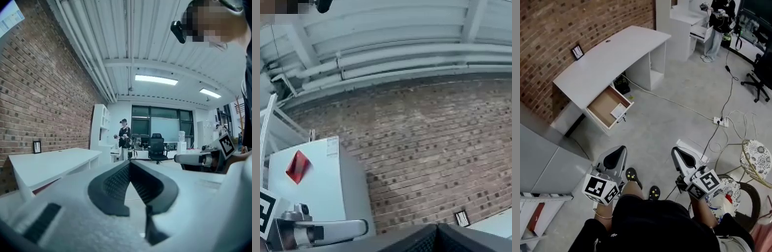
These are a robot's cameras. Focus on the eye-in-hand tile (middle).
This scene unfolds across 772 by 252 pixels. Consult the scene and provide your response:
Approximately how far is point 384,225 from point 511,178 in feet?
4.363

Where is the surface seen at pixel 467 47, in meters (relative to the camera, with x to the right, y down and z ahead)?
(0.878, -0.970, 1.531)

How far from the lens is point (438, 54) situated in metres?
1.730

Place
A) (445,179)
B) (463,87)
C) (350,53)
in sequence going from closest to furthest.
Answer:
1. (445,179)
2. (463,87)
3. (350,53)

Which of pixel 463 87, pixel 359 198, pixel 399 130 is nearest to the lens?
pixel 359 198

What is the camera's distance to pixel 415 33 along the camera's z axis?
6.007ft

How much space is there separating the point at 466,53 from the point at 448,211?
1.877 metres

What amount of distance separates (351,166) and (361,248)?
3.348ft

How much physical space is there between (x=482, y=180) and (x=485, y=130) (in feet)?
1.906

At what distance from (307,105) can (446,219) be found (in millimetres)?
2127

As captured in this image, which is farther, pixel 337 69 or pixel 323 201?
pixel 337 69

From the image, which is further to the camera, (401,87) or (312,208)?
(401,87)

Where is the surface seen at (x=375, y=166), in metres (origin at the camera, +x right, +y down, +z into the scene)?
(-0.115, 0.383, 1.447)

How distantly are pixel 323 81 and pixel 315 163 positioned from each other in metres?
1.216

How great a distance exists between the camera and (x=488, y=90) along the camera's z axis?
1702 mm

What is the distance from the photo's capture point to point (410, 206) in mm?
1191

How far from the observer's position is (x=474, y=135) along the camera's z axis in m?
1.407

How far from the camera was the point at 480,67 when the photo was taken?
1.759 meters

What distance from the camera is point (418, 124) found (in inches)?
62.55

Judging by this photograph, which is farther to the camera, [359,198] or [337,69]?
[337,69]

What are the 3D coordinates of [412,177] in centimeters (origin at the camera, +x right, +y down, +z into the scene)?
(23.0, 47.3, 132.1)

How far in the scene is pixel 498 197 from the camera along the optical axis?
3.388 ft

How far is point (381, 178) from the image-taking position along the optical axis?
1377mm
